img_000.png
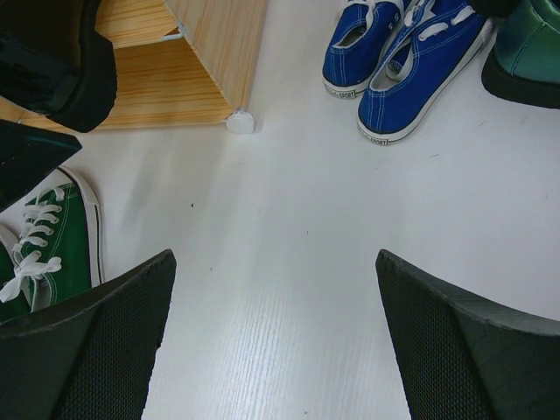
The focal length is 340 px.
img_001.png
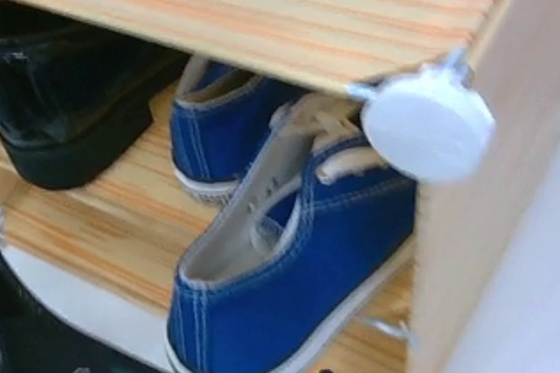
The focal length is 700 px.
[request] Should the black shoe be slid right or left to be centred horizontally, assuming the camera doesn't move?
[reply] right
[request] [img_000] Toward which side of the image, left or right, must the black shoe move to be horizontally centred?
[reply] right
